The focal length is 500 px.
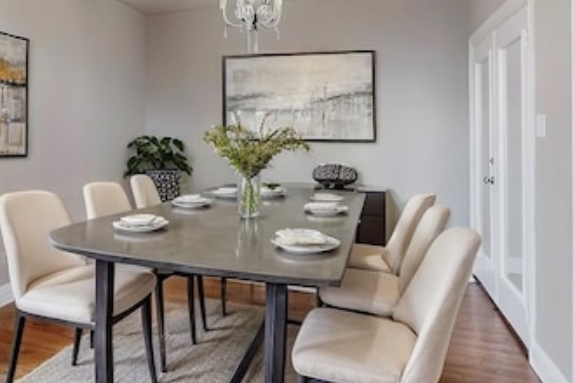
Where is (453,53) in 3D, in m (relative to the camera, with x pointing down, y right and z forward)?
(-1.30, 1.48, 4.79)

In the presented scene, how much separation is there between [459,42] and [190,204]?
323cm

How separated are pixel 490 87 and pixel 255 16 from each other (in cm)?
201

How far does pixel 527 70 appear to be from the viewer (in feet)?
9.90

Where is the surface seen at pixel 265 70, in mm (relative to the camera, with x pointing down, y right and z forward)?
(-1265, -244, 5085)

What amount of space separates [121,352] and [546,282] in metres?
2.26

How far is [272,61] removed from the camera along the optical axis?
199 inches

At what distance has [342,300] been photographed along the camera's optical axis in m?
2.32

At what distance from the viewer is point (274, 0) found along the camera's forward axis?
2932 mm

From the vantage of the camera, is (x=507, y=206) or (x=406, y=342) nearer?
(x=406, y=342)

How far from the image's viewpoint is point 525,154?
10.3 ft

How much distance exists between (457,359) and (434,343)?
159cm

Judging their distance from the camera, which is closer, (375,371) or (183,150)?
(375,371)

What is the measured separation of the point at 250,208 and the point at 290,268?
93 centimetres

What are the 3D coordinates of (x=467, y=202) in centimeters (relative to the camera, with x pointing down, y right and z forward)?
(7, 157, 490)

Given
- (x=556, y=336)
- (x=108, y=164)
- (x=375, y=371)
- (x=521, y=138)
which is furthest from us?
(x=108, y=164)

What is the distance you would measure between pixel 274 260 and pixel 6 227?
49.2 inches

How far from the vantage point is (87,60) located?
13.7 ft

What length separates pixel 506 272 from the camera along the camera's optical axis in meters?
3.82

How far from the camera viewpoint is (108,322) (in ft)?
6.34

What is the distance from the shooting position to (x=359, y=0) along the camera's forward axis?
192 inches

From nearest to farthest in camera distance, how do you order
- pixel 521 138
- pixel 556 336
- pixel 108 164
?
pixel 556 336 < pixel 521 138 < pixel 108 164

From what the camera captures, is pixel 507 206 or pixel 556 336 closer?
pixel 556 336
